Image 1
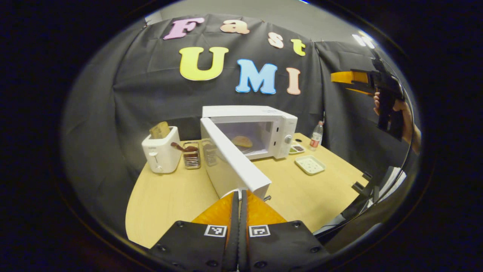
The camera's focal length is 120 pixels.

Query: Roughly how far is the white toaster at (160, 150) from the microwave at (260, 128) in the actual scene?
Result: approximately 53.1 cm
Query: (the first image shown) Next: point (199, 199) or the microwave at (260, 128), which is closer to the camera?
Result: point (199, 199)
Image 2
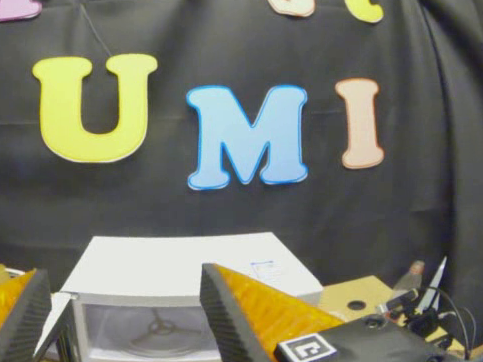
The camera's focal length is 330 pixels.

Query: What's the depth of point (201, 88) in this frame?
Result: approximately 84.1 cm
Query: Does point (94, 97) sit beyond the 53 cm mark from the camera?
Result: yes
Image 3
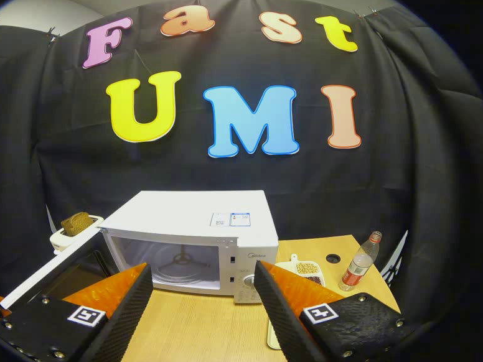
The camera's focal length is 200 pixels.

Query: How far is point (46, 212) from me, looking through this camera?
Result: approximately 55.8 cm
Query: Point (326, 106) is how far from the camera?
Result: approximately 69.6 cm
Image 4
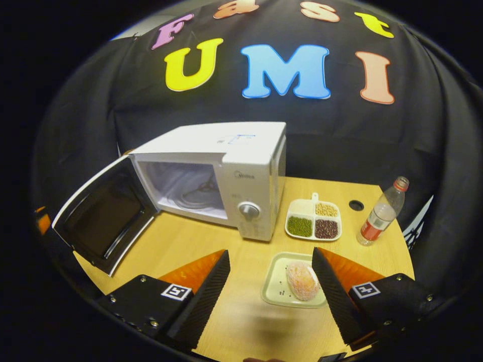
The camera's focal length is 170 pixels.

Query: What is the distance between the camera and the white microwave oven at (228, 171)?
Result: approximately 26.4 cm
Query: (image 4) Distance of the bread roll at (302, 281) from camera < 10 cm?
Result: no
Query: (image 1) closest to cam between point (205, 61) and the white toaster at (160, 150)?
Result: the white toaster at (160, 150)
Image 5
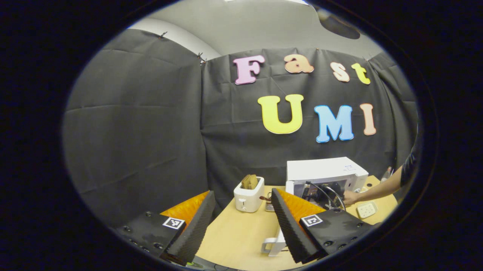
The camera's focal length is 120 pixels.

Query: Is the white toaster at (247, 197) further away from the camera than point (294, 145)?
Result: no
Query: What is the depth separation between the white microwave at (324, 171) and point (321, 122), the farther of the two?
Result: approximately 29.3 cm
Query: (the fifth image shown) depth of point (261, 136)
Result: approximately 89.0 cm
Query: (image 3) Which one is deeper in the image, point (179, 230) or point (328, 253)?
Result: point (328, 253)
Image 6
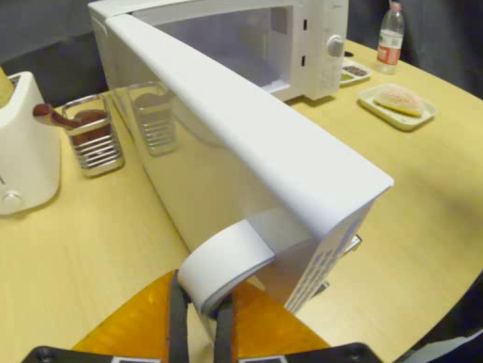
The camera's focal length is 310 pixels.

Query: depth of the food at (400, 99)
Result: approximately 58.6 cm
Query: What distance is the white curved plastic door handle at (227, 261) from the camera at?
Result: approximately 12.1 cm
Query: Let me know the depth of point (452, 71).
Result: approximately 95.8 cm
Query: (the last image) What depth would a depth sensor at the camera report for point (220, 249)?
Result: approximately 12.5 cm
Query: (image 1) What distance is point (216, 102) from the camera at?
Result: approximately 79.5 cm
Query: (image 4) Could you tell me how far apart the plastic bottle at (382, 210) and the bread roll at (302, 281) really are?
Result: approximately 23.4 cm
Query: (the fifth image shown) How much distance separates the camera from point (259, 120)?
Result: approximately 89.3 cm
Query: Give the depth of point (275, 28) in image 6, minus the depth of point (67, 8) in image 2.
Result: -19.3 cm
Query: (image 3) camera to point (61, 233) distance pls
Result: approximately 41.1 cm
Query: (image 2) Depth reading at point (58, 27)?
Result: approximately 70.3 cm
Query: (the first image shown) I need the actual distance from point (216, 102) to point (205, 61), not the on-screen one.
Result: approximately 35.9 cm
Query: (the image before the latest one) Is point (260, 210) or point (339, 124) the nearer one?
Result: point (260, 210)
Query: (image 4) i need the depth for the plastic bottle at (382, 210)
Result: approximately 22.2 cm
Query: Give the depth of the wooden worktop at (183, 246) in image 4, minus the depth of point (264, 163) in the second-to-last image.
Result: -50.5 cm
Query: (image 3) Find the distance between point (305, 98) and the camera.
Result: approximately 68.7 cm
